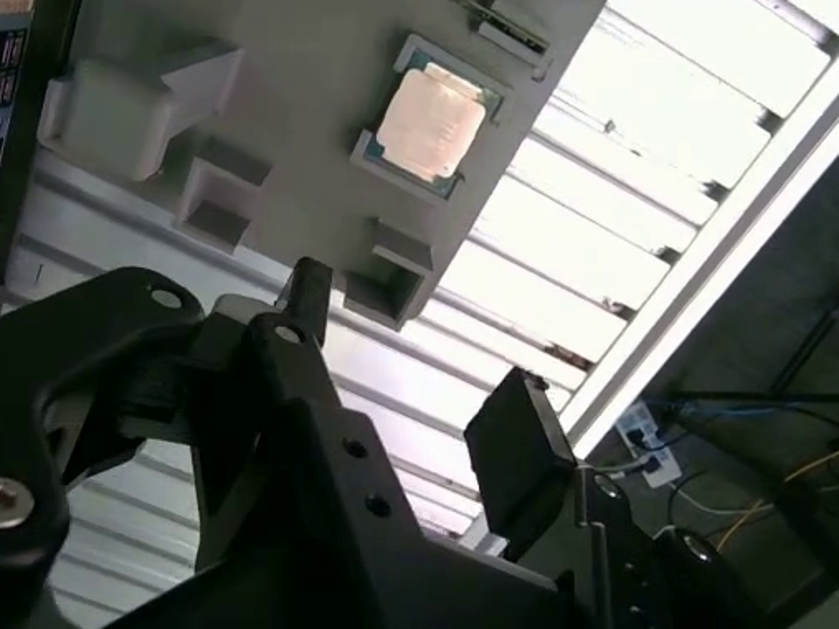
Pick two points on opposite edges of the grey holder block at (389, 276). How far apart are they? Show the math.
Real size ≈ 4.7 cm
Edge pixels: (370, 317), (408, 237)
Size in pixels = √((408 - 370)² + (317 - 237)²) = 89 px
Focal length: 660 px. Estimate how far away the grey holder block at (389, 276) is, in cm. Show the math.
Distance from the camera = focal length × real size / size in pixels = 660 × 4.7 / 89 = 34.9 cm
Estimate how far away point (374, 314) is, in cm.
33.7
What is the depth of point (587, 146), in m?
0.334
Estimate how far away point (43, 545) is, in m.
0.061
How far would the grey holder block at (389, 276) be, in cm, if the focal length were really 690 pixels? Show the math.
Distance from the camera = focal length × real size / size in pixels = 690 × 4.7 / 89 = 36.4 cm
